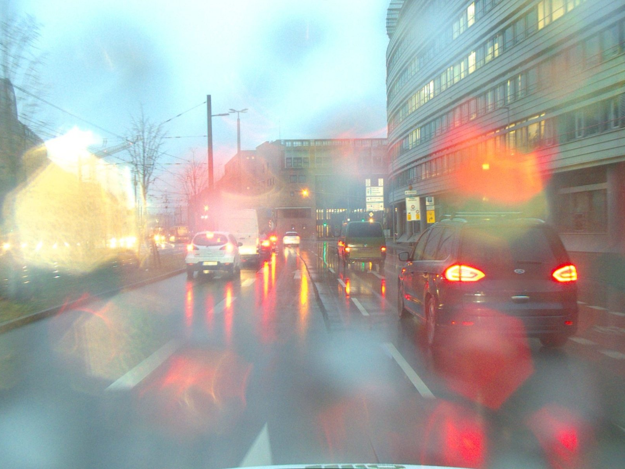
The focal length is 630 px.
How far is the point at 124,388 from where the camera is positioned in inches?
250

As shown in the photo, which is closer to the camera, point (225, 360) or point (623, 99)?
point (225, 360)

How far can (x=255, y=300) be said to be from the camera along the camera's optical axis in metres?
29.2

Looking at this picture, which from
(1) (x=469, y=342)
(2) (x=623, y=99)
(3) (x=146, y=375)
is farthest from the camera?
(2) (x=623, y=99)

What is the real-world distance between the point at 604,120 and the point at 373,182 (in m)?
45.4

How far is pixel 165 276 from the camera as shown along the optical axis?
20.5m

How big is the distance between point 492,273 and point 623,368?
1786 millimetres

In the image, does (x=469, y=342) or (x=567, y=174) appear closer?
(x=469, y=342)

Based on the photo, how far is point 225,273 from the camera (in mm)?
21491

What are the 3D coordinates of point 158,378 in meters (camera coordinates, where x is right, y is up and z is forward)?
(-1.67, -1.49, 6.89)

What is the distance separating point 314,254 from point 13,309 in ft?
222

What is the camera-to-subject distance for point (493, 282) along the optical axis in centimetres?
742

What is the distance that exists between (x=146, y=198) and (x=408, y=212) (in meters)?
33.7

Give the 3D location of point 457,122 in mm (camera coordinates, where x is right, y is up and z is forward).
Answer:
(8525, 6249, 36926)

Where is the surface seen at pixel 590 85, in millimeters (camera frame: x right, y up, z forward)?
(15421, 7872, 34673)

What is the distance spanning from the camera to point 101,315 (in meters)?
11.9

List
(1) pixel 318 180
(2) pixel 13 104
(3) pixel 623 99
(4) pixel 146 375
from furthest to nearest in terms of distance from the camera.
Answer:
(1) pixel 318 180 > (3) pixel 623 99 > (2) pixel 13 104 > (4) pixel 146 375

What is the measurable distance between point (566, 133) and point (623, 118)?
18.6 feet

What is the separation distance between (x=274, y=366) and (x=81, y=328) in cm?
424

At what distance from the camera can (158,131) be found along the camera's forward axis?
24.6 m

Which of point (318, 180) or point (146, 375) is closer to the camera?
point (146, 375)

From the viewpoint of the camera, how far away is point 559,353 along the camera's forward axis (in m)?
7.25

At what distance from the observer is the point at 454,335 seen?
7471 mm
